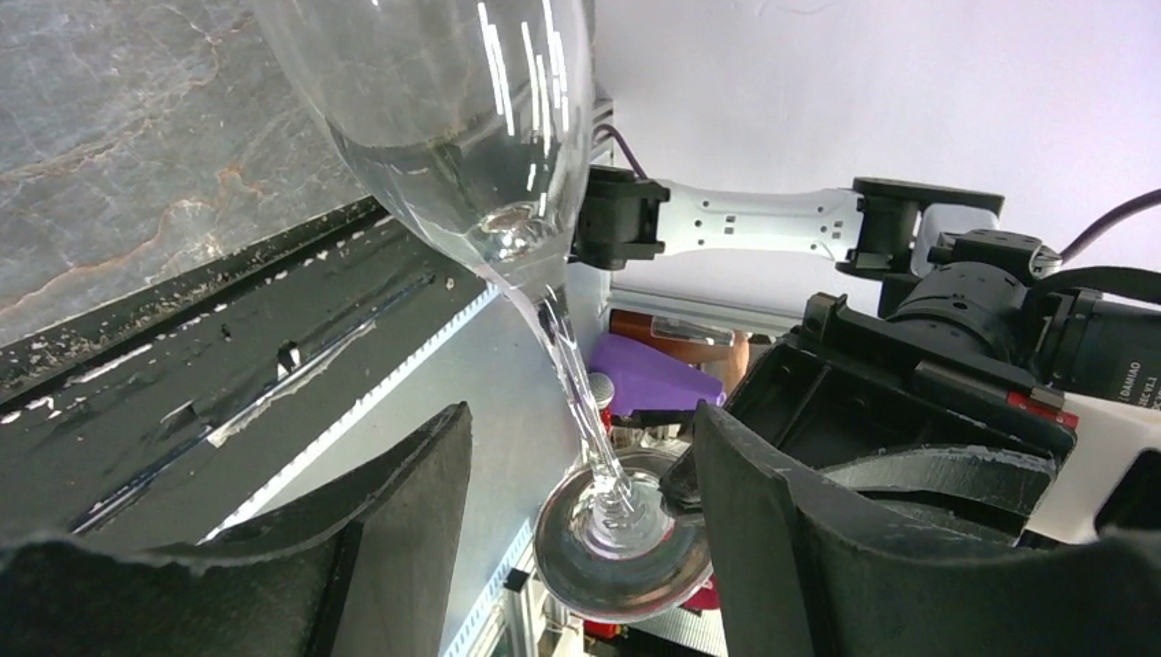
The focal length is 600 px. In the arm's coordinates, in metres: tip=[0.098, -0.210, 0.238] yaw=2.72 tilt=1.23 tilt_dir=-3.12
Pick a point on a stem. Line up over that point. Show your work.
Stem: pixel (577, 377)
Going straight down, the gripper lands at: (10, 279)
Gap right in the picture ≈ 0.010 m
Gap up in the picture ≈ 0.001 m
Picture right, in the arm's axes = (cos(yaw), sin(yaw)) = (cos(2.72), sin(2.72)) = (-0.912, 0.409)
Picture up, in the arm's axes = (-sin(yaw), cos(yaw)) = (-0.409, -0.912)
Move = gap right × picture right + gap up × picture up = 0.010 × (-0.912, 0.409) + 0.001 × (-0.409, -0.912) = (-0.010, 0.003) m
New position = tip + move = (0.098, -0.210) + (-0.010, 0.003) = (0.088, -0.207) m
Length of the move = √((-0.010)² + 0.003²) = 0.010 m
Lined up before moving (within 0.02 m)? 0.010 < 0.02, so yes
